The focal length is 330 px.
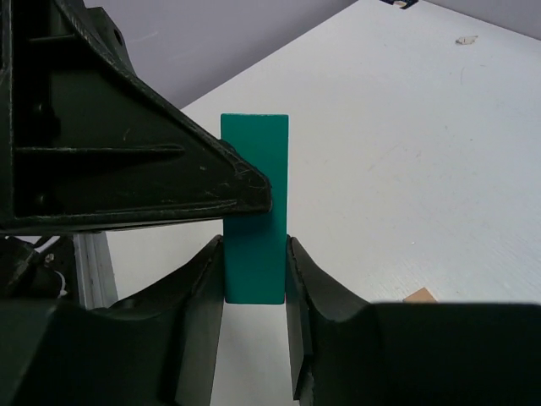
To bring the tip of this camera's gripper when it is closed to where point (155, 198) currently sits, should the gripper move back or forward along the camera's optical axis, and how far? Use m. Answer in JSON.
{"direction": "back", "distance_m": 0.039}

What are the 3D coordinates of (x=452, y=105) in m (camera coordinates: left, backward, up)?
(-0.252, -0.454, 0.142)

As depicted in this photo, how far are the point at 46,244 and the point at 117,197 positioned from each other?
554mm

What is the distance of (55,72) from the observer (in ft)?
0.367

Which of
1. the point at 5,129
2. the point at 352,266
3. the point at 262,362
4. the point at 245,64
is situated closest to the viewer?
the point at 5,129

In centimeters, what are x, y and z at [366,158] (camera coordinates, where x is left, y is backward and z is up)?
(-13.0, -45.0, 6.7)

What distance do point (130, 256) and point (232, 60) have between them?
44.9 cm

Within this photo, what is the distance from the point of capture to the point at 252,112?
1.922 ft

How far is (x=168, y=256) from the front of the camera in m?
0.465

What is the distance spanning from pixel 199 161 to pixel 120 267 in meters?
0.432

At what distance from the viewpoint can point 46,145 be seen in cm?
10.9

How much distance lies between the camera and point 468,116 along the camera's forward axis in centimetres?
43.4

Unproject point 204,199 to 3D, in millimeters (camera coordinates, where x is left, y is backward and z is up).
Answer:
(22, -111, 3)

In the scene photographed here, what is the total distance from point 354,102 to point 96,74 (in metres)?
0.463

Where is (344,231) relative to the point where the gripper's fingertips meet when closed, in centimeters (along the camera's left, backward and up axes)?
(-9.5, -25.0, -1.1)

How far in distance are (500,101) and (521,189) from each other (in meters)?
0.143

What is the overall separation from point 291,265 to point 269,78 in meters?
0.584

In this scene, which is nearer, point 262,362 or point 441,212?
point 262,362

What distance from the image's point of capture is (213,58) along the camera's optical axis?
671mm

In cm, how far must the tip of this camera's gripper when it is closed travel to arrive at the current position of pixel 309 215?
28.4

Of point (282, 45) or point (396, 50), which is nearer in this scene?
point (396, 50)

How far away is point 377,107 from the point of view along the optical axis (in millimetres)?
496

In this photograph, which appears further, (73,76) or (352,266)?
(352,266)

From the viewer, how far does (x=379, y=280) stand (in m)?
0.353

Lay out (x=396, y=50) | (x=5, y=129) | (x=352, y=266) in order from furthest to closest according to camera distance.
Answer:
(x=396, y=50) > (x=352, y=266) > (x=5, y=129)

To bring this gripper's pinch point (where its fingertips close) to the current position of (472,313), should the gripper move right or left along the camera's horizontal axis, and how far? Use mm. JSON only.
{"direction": "right", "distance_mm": 27}

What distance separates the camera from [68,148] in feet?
0.334
